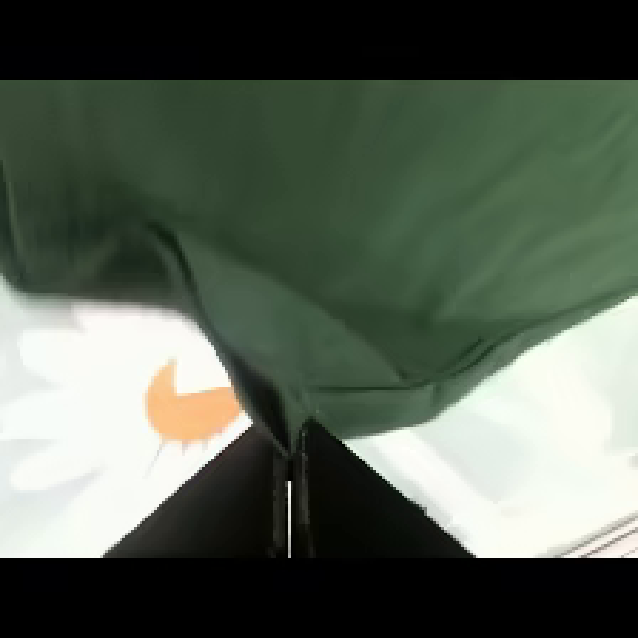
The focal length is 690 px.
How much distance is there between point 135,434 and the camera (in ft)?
0.683

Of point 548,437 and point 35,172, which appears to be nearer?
point 35,172

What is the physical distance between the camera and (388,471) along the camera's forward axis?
29.5cm

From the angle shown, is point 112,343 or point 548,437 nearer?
point 112,343

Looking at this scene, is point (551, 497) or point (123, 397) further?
point (551, 497)

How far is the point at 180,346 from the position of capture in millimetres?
201

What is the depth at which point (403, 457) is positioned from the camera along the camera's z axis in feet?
0.973

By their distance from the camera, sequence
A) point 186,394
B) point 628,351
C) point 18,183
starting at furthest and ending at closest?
1. point 628,351
2. point 186,394
3. point 18,183

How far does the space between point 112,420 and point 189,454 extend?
0.107 ft

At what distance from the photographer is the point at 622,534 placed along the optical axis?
18.20 inches

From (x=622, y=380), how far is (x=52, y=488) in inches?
11.71

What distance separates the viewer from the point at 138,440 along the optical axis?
210 millimetres

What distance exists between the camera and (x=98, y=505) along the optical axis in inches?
8.47

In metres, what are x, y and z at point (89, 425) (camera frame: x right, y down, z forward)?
(-0.060, 0.028, 0.198)

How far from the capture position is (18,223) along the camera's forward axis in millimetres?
160

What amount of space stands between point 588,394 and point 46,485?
27.4cm

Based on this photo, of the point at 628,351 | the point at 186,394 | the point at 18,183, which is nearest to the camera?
the point at 18,183

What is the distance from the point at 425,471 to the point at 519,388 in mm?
60

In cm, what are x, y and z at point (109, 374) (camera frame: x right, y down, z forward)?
(-5.3, 1.3, 19.2)

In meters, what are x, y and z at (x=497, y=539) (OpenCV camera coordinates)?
(0.111, 0.117, 0.380)

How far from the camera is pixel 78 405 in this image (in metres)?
0.192

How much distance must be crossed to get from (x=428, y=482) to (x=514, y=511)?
8.7 cm

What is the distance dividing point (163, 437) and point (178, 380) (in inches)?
0.83
